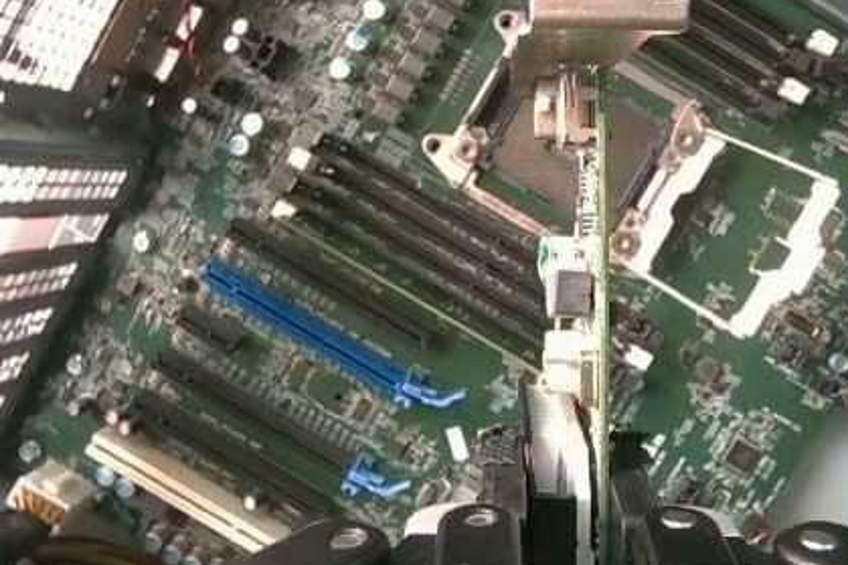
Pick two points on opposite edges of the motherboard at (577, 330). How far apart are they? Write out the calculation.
True size ≈ 29.2 cm
Opposite edges: (164, 93), (801, 459)
Apparent size = √((801 − 164)² + (459 − 93)²) = 735 px
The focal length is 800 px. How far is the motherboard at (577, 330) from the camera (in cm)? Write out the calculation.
Depth = focal length × true size ÷ apparent size = 800 × 29.2 ÷ 735 = 31.8 cm
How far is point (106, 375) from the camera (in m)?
0.32
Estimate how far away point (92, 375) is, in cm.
32.4
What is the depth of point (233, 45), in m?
0.30
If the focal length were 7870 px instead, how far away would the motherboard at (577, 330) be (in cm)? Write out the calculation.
Depth = focal length × true size ÷ apparent size = 7870 × 29.2 ÷ 735 = 312.7 cm
